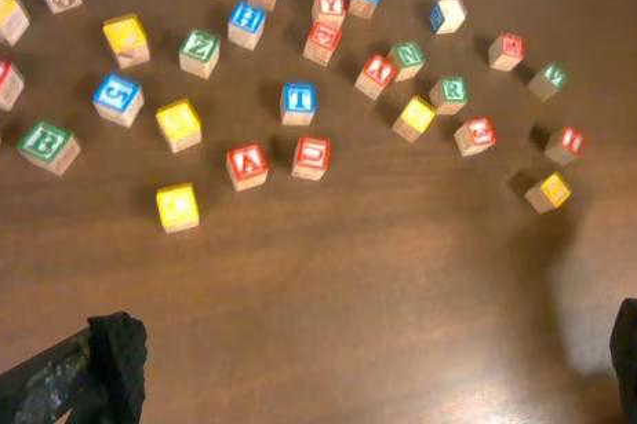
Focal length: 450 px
Checking the yellow-faced block at column 175, row 197 against the green-faced wooden cube at column 200, row 50, the one nearer my gripper is the yellow-faced block.
